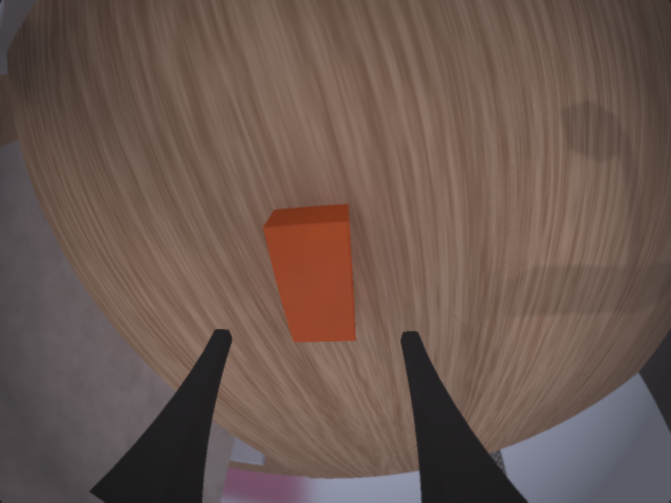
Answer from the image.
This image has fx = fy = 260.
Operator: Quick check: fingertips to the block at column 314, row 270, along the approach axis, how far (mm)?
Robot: 20 millimetres
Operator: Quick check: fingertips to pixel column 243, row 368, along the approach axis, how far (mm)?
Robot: 40 millimetres
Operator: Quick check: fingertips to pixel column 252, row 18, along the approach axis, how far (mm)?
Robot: 48 millimetres
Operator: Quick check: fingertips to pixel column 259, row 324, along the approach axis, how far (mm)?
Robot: 42 millimetres
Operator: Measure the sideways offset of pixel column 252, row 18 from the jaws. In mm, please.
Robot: Left by 27 millimetres
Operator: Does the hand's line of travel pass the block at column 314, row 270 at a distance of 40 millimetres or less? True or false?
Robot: True
